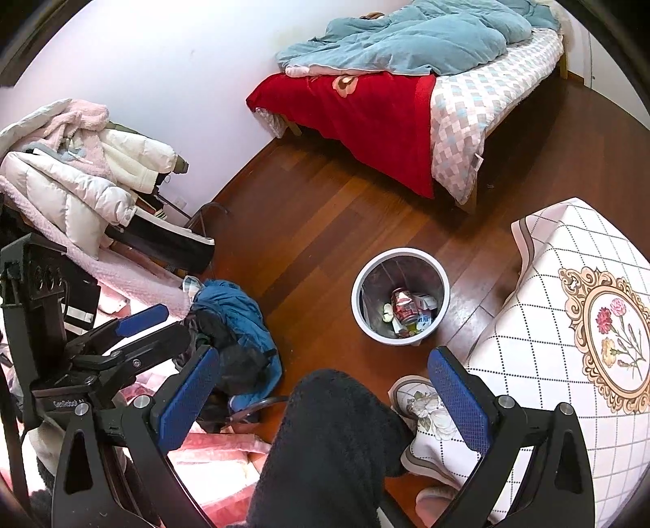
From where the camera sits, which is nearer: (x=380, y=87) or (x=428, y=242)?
(x=380, y=87)

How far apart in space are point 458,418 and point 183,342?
14.6cm

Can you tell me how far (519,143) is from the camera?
826mm

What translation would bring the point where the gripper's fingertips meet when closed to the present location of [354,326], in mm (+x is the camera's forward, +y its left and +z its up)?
(762, -116, -152)

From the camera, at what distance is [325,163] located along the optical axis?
1361 mm

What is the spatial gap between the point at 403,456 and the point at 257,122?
193.9cm

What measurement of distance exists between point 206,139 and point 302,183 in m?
0.77

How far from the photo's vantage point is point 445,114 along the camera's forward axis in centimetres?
51.7

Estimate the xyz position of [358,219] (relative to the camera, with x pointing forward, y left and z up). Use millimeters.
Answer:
(1081, -158, 241)

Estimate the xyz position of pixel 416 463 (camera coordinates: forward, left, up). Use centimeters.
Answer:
(30.4, -15.5, -31.1)

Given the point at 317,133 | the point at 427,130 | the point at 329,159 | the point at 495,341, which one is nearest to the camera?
the point at 495,341

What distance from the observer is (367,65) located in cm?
64.2

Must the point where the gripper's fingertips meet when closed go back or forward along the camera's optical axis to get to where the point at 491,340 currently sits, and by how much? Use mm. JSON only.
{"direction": "forward", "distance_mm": 186}

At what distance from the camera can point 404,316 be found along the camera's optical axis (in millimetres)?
697

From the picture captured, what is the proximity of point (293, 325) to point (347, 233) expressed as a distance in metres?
0.46

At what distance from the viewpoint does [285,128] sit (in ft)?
5.31

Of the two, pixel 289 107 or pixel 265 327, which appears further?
pixel 289 107

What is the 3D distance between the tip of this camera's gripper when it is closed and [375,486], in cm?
34.7

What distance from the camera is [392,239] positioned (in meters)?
0.96

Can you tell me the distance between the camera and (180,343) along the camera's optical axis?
0.13 meters

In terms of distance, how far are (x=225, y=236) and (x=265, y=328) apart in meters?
0.75

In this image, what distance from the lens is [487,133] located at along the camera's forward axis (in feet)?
1.59

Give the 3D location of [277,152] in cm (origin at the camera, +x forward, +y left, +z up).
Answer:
(166.2, 32.8, 88.9)

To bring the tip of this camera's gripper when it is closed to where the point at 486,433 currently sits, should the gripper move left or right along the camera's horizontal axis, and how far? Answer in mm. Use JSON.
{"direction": "right", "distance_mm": 53}

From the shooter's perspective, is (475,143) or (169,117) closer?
(475,143)

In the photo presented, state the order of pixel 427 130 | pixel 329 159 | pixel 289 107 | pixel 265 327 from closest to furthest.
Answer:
pixel 427 130
pixel 265 327
pixel 289 107
pixel 329 159

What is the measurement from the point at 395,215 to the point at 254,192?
0.99 metres
